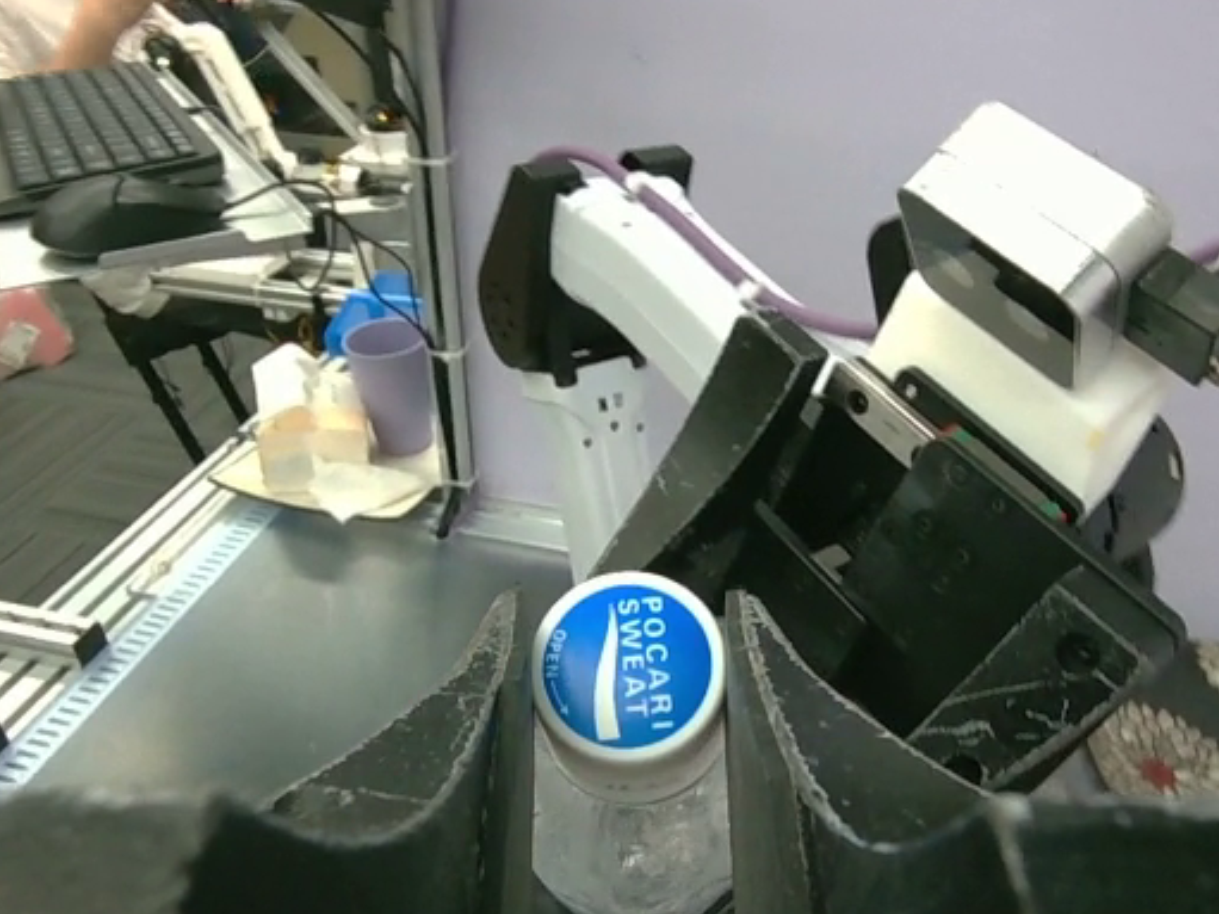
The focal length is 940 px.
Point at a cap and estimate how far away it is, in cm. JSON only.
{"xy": [626, 667], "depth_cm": 13.3}
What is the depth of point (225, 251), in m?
0.552
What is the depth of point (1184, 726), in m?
0.741
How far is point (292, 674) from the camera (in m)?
0.759
